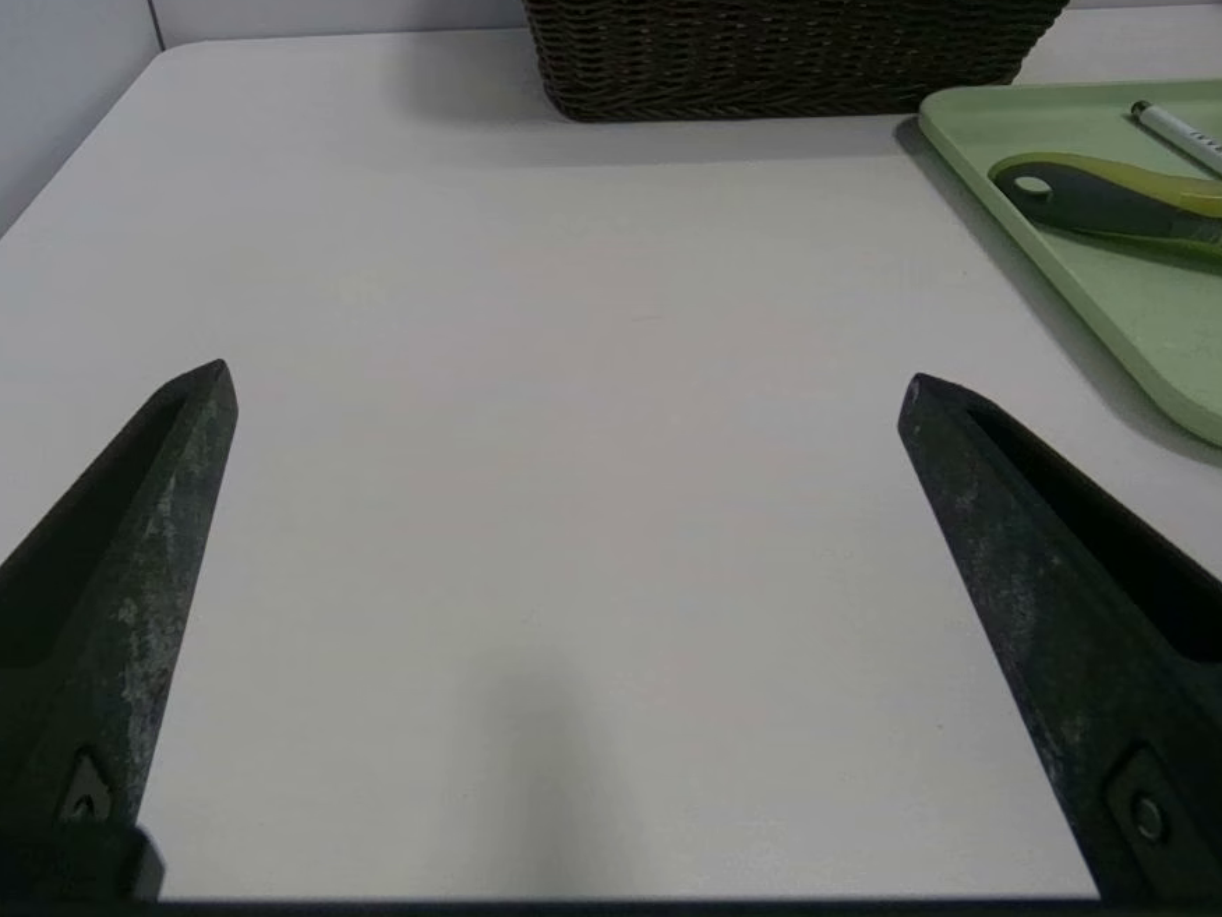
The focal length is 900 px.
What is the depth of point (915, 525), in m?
0.247
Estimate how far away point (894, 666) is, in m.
0.214
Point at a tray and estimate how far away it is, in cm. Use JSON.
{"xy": [1210, 332], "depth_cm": 30.5}
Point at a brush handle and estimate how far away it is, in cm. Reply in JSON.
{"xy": [1182, 207], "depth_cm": 32.5}
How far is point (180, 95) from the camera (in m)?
0.526
